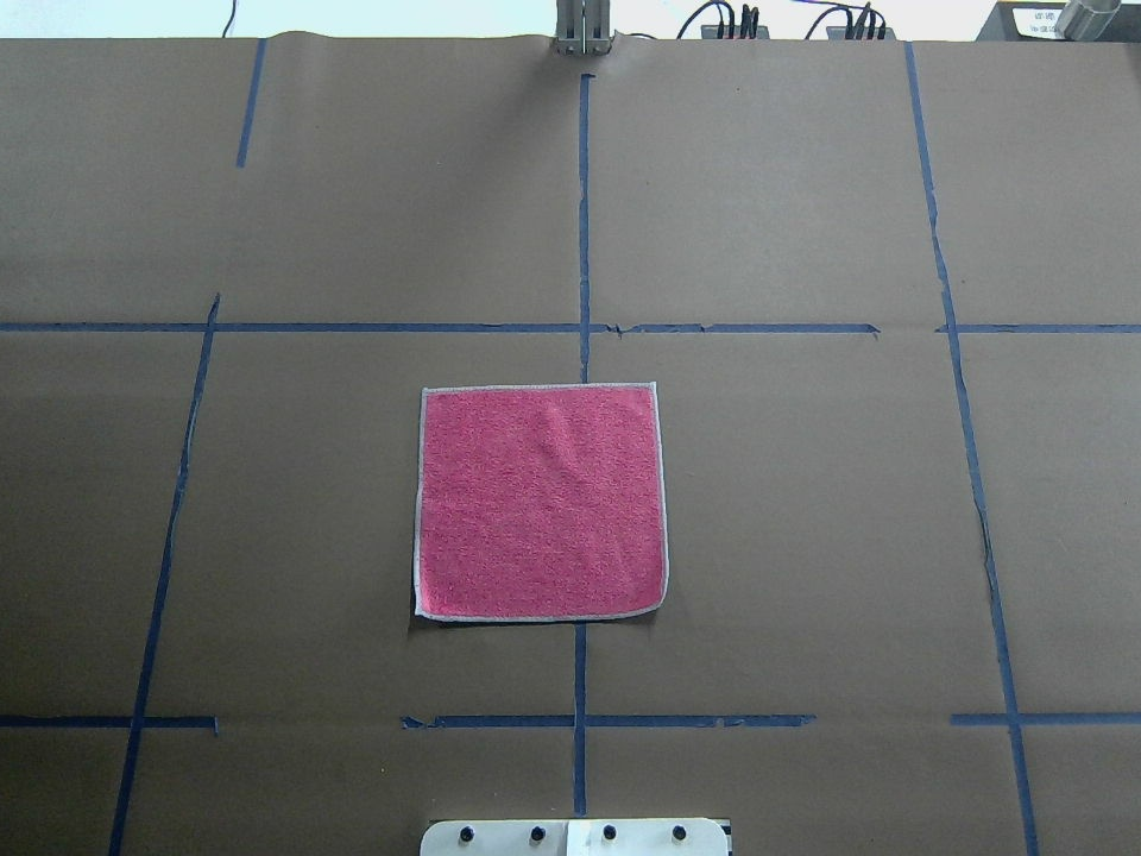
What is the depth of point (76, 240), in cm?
93.2
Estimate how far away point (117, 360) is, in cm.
88.4
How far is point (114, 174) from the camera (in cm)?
96.6
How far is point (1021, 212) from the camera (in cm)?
95.2
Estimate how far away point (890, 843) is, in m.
0.72
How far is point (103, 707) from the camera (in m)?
0.76
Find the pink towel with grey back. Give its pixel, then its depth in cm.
(534, 502), 82.5 cm
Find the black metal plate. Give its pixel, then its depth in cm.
(1009, 21), 110.5 cm
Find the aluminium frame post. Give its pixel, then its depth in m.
(582, 26), 0.992 m
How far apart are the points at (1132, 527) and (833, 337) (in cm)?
34.7
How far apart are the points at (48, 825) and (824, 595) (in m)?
0.72
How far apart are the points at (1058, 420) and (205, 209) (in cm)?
95.7
